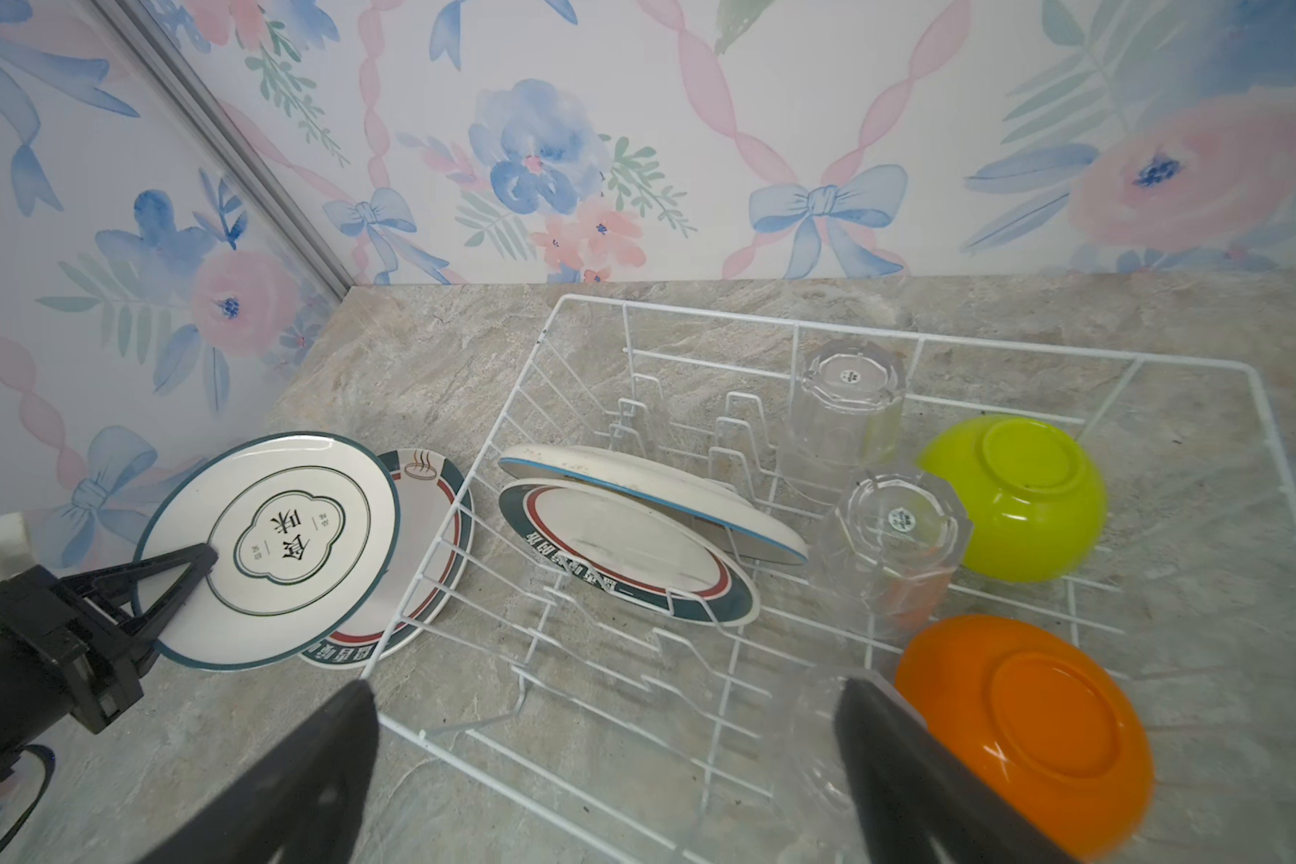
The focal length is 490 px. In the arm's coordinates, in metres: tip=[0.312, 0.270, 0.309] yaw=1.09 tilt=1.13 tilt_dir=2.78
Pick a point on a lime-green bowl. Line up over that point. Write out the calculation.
Lime-green bowl: pixel (1028, 481)
Where the gripper would land: (705, 788)
Offset right in the image ≈ 0.218 m
Offset up in the image ≈ 0.137 m
Image right, in the arm's axes = (cos(yaw), sin(yaw)) = (cos(1.09), sin(1.09)) = (0.462, 0.887)
Image up, in the arm's axes = (-sin(yaw), cos(yaw)) = (-0.887, 0.462)
Move = offset right * image right + offset up * image up = 0.218 * (0.462, 0.887) + 0.137 * (-0.887, 0.462) = (-0.021, 0.257) m
Target = tip + move = (0.312, 0.270) + (-0.021, 0.257) = (0.291, 0.527) m
Length of the move = sqrt((-0.021)^2 + 0.257^2) = 0.258 m
Lined up already (within 0.02 m)? 0.258 >= 0.02, so no
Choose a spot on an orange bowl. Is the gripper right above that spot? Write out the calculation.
Orange bowl: pixel (1018, 702)
Where the gripper would land: (705, 788)
Offset right in the image ≈ 0.166 m
Offset up in the image ≈ 0.028 m
Image right, in the arm's axes = (cos(yaw), sin(yaw)) = (cos(1.09), sin(1.09)) = (0.462, 0.887)
Image up, in the arm's axes = (-sin(yaw), cos(yaw)) = (-0.887, 0.462)
Move = offset right * image right + offset up * image up = 0.166 * (0.462, 0.887) + 0.028 * (-0.887, 0.462) = (0.052, 0.160) m
Target = tip + move = (0.312, 0.270) + (0.052, 0.160) = (0.364, 0.430) m
Length of the move = sqrt(0.052^2 + 0.160^2) = 0.168 m
Lined up (within 0.02 m)? 0.168 >= 0.02, so no
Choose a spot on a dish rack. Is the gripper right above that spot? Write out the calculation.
Dish rack: pixel (608, 726)
Where the gripper would land: (705, 788)
Offset right in the image ≈ -0.066 m
Offset up in the image ≈ 0.036 m
Image right, in the arm's axes = (cos(yaw), sin(yaw)) = (cos(1.09), sin(1.09)) = (0.462, 0.887)
Image up, in the arm's axes = (-sin(yaw), cos(yaw)) = (-0.887, 0.462)
Move = offset right * image right + offset up * image up = -0.066 * (0.462, 0.887) + 0.036 * (-0.887, 0.462) = (-0.062, -0.042) m
Target = tip + move = (0.312, 0.270) + (-0.062, -0.042) = (0.250, 0.228) m
Length of the move = sqrt((-0.062)^2 + (-0.042)^2) = 0.075 m
Lined up (within 0.02 m)? 0.075 >= 0.02, so no
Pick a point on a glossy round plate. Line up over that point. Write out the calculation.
Glossy round plate: pixel (293, 503)
Where the gripper would land: (705, 788)
Offset right in the image ≈ -0.321 m
Offset up in the image ≈ 0.192 m
Image right, in the arm's axes = (cos(yaw), sin(yaw)) = (cos(1.09), sin(1.09)) = (0.462, 0.887)
Image up, in the arm's axes = (-sin(yaw), cos(yaw)) = (-0.887, 0.462)
Move = offset right * image right + offset up * image up = -0.321 * (0.462, 0.887) + 0.192 * (-0.887, 0.462) = (-0.319, -0.196) m
Target = tip + move = (0.312, 0.270) + (-0.319, -0.196) = (-0.007, 0.074) m
Length of the move = sqrt((-0.319)^2 + (-0.196)^2) = 0.374 m
Lined up already (within 0.02 m)? 0.374 >= 0.02, so no
